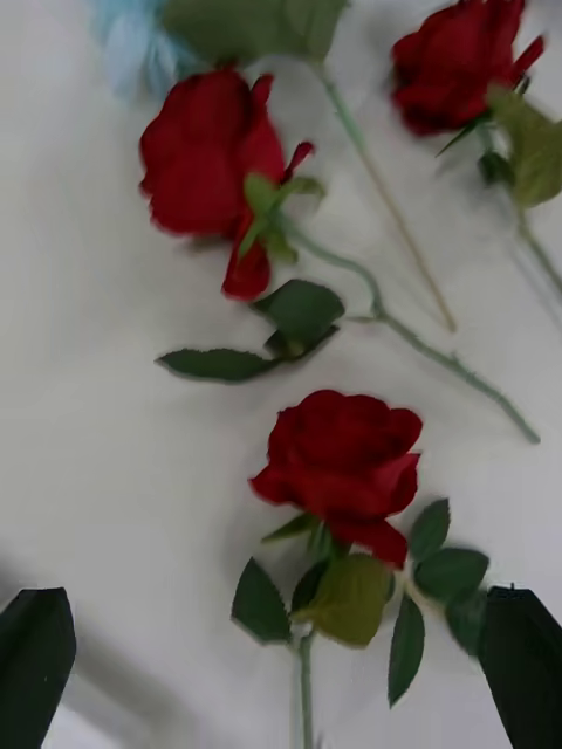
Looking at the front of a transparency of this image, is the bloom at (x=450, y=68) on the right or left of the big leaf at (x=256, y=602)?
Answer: right
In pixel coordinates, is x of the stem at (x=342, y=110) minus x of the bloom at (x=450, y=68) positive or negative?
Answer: negative
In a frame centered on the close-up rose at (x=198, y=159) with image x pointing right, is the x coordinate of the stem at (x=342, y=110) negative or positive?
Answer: positive
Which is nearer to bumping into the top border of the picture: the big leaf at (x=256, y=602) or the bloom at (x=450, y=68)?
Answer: the bloom
